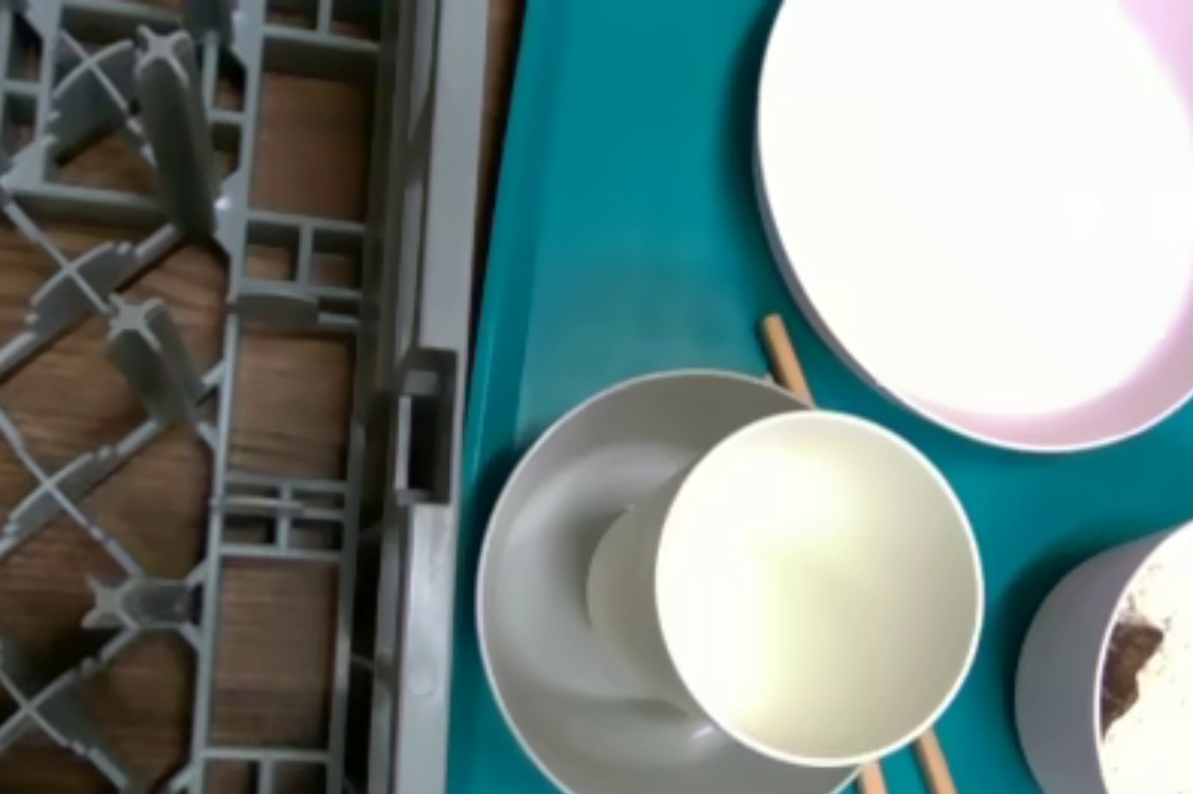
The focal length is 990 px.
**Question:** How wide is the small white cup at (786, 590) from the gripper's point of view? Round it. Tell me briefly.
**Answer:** Side to side, the width of the small white cup at (786, 590) is about 8 centimeters.

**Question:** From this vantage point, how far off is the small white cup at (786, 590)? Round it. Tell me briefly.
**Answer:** From the viewpoint of this photo, the small white cup at (786, 590) is 22 centimeters away.

